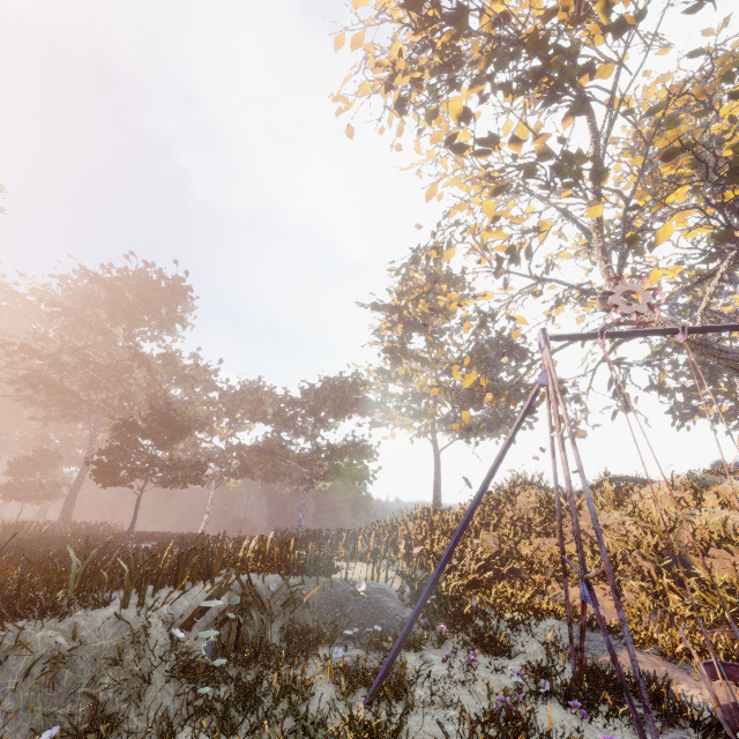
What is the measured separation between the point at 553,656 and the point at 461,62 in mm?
21125

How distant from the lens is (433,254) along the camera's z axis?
16250 mm

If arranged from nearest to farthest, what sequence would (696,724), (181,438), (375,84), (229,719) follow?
(229,719)
(696,724)
(375,84)
(181,438)

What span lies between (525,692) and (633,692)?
193cm

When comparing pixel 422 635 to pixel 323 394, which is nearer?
pixel 422 635

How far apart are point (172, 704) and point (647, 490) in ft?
62.4

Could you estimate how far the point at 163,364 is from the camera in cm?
3472

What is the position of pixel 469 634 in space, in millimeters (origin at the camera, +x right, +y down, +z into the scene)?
(2361, 6264, 8734)

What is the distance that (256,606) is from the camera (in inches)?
336

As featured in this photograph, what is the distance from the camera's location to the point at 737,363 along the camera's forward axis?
56.4ft

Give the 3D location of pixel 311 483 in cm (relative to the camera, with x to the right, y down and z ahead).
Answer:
(-655, 1278, 4153)

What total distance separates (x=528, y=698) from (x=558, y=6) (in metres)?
19.5

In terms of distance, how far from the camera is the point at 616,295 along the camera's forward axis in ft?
24.5

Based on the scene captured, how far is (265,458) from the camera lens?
39688 millimetres

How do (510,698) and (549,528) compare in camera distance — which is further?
(549,528)

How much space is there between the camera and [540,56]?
14055mm

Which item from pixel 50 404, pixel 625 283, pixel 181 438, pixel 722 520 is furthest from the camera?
pixel 50 404

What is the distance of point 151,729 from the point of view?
475 centimetres

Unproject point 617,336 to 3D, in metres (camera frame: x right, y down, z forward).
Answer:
(4.80, -0.64, 7.17)

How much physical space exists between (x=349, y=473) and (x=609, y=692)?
3538 cm

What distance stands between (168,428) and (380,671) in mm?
23406

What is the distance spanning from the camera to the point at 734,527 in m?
11.6

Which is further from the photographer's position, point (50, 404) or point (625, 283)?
point (50, 404)
